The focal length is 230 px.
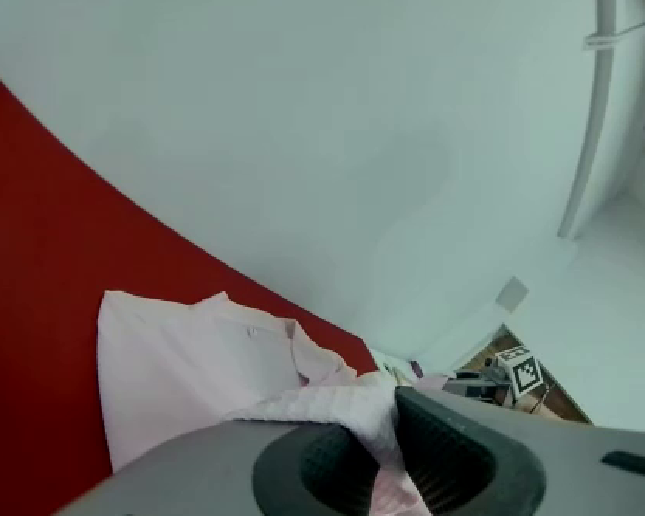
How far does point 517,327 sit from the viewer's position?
3.643ft

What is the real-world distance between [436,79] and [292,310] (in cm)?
61.0

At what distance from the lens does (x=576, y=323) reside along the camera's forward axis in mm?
877

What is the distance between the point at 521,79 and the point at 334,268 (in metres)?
0.718

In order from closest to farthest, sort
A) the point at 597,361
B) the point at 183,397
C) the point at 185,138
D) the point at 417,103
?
the point at 183,397 → the point at 185,138 → the point at 417,103 → the point at 597,361

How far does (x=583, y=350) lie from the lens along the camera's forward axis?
779 mm

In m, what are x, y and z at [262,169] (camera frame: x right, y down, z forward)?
(-0.106, -0.150, 0.404)

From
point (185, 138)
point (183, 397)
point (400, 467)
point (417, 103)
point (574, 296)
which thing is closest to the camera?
point (400, 467)

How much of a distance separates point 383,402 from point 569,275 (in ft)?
6.110

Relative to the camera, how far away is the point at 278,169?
412 mm

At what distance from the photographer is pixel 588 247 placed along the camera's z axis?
3.252ft

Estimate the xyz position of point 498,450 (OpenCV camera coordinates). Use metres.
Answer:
(0.046, 0.055, 0.041)

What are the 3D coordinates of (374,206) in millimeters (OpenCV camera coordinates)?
(115, -119, 524)

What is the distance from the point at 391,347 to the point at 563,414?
126.5 cm

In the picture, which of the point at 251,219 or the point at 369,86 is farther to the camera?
the point at 251,219

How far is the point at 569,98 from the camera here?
0.438m

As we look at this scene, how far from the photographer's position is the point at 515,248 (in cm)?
93.2

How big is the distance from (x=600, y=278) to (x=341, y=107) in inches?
74.96

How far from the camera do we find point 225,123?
0.340m

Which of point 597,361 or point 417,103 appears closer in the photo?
point 417,103

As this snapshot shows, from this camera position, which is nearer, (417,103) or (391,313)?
(417,103)

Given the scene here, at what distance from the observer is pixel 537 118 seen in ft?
1.554

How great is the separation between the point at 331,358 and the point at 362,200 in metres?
0.365
